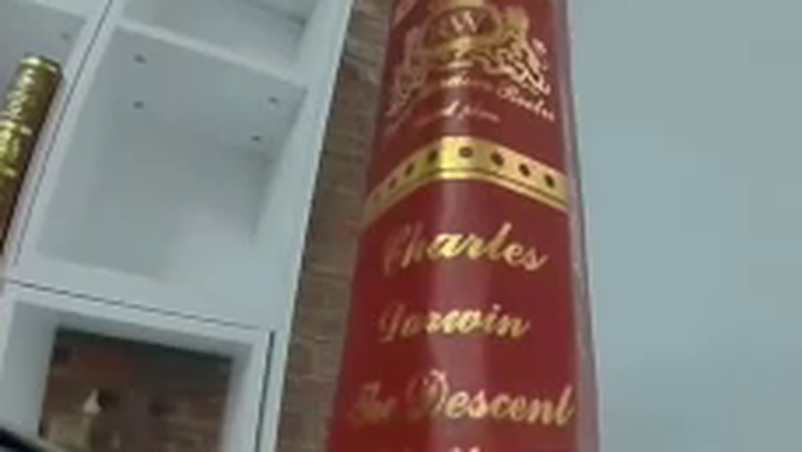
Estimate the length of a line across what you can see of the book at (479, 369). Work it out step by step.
Real span: about 4.7 cm
Endpoints: (341, 369), (586, 369)
Apparent span = 586 - 341 = 245 px
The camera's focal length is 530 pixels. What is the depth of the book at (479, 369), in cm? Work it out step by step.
Depth = focal length * real span / apparent span = 530 * 4.7 / 245 = 10.2 cm
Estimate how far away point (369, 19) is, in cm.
108.1
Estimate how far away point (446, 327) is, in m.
0.10
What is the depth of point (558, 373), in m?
0.10
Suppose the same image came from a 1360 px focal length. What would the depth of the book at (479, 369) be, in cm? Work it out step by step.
Depth = focal length * real span / apparent span = 1360 * 4.7 / 245 = 26.1 cm
